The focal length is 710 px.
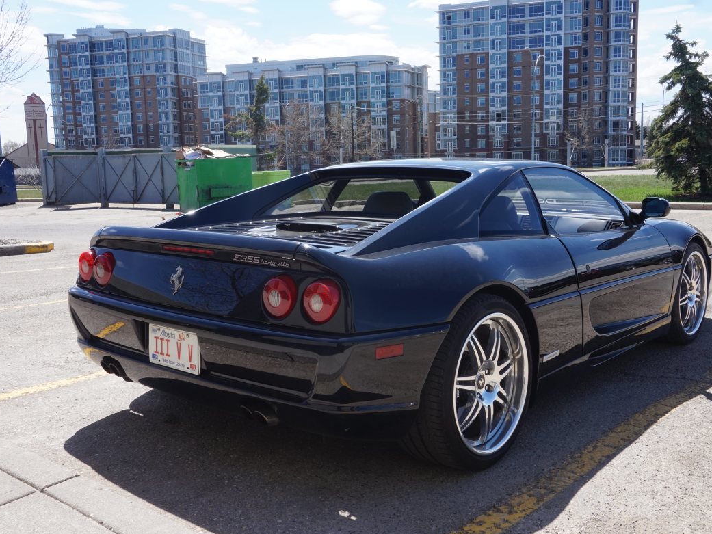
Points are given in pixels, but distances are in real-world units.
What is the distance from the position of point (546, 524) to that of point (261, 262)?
1.46m

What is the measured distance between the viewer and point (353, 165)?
4.30 m

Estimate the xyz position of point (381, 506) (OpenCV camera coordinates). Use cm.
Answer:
(10, 93, 276)

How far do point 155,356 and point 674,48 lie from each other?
23.7 m

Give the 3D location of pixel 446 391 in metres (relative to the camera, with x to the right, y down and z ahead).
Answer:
(0.36, 0.50, 2.83)

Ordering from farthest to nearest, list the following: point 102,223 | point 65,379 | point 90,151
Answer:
point 90,151 → point 102,223 → point 65,379

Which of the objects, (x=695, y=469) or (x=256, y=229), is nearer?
(x=695, y=469)

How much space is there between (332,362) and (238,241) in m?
0.69

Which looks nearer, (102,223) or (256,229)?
(256,229)

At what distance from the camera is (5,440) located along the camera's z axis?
344 cm

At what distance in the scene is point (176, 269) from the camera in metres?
3.13

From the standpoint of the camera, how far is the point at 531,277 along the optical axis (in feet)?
10.9

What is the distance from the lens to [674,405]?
3821 millimetres

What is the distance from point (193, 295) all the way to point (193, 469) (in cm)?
77

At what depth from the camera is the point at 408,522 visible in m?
2.62

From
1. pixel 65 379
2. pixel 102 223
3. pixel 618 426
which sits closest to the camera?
pixel 618 426

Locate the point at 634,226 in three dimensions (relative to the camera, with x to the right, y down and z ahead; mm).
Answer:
(1797, -260, 4512)

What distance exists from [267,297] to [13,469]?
1.38 m

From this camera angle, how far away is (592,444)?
131 inches

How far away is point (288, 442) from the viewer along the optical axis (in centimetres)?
343

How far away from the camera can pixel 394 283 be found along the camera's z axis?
9.12 ft

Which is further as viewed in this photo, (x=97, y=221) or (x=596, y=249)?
(x=97, y=221)

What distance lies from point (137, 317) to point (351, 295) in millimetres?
1118
